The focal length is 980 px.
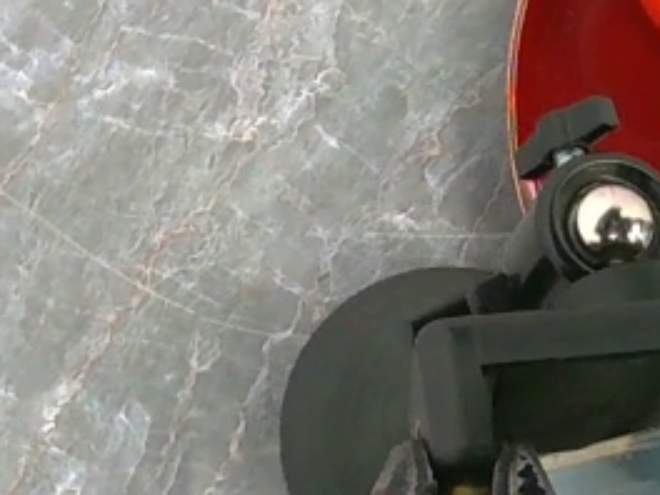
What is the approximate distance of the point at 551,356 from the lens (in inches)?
5.13

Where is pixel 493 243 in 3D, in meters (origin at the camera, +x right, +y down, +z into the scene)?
(0.058, -0.001, 0.345)

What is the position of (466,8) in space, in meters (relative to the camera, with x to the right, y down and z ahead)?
(0.051, -0.088, 0.368)

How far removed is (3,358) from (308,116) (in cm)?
13.6

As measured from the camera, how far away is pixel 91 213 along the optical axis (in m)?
0.366

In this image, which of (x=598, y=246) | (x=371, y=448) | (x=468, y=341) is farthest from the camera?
(x=371, y=448)

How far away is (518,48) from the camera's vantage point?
13.12 inches

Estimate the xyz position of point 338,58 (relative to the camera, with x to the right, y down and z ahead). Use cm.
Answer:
(0.4, -6.8, 36.9)

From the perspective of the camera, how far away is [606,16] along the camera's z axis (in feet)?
1.160

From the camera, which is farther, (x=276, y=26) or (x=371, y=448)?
(x=276, y=26)

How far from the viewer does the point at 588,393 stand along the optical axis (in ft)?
0.449

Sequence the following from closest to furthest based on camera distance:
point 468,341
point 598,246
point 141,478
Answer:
point 468,341
point 598,246
point 141,478

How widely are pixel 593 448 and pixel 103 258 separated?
245mm

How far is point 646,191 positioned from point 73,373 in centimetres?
24.3

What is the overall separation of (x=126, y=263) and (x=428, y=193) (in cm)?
10.9

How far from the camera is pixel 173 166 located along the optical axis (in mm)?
367

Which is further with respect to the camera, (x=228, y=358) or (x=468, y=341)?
(x=228, y=358)

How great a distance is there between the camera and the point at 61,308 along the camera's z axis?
14.13 inches

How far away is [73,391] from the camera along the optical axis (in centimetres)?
35.1

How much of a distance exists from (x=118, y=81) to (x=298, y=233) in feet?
0.287

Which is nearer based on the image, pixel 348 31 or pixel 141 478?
pixel 141 478

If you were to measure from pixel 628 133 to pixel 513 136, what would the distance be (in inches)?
1.97

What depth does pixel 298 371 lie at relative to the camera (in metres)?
0.334
